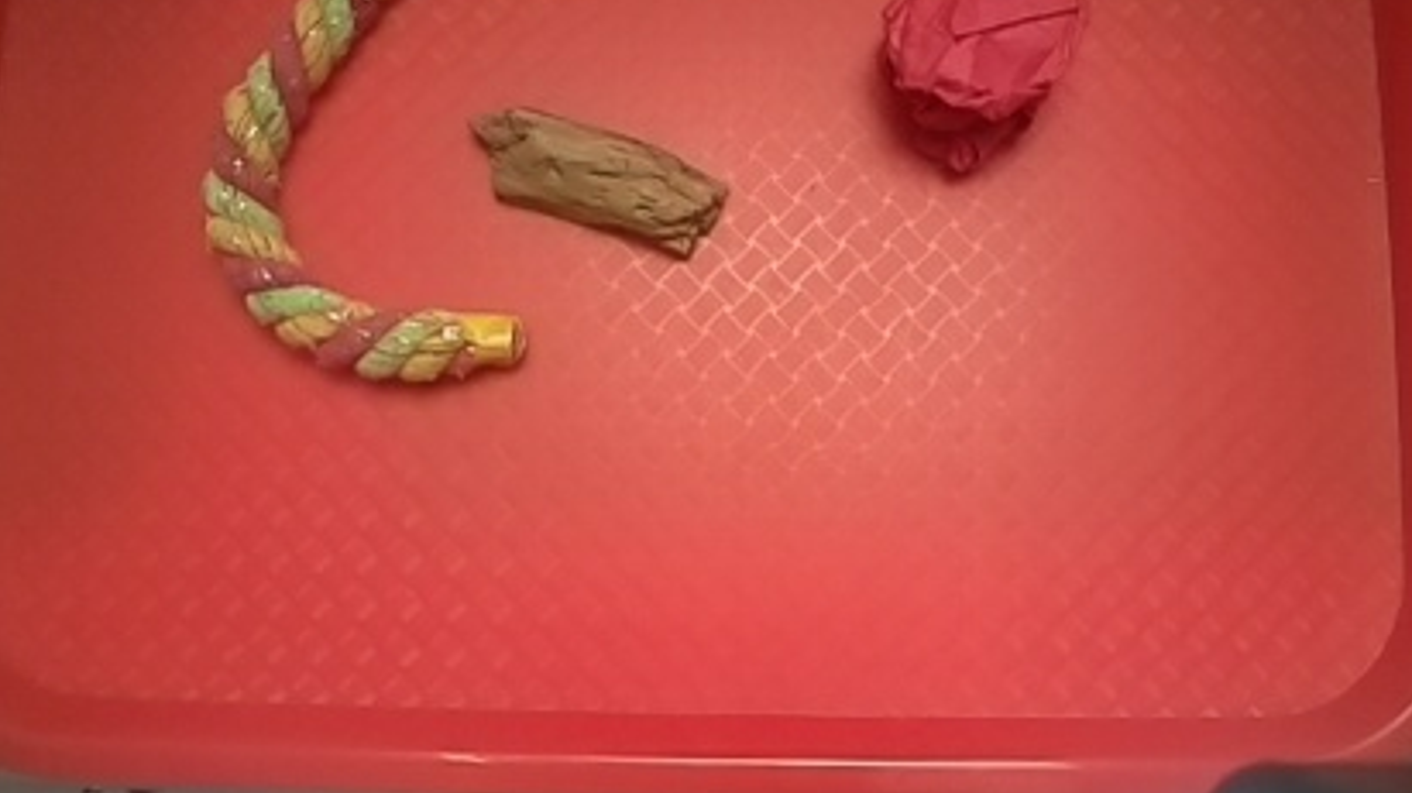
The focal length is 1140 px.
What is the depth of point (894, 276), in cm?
28.8
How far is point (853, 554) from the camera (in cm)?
28.2
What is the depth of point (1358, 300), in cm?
28.8
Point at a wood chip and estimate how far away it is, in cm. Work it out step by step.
Pixel: (599, 180)
Edges: (475, 139), (720, 217)
Size in pixels = √((720 − 475)² + (217 − 139)²) = 257 px
True size ≈ 6.6 cm
Depth = focal length × true size / size in pixels = 1140 × 6.6 / 257 = 29.3 cm
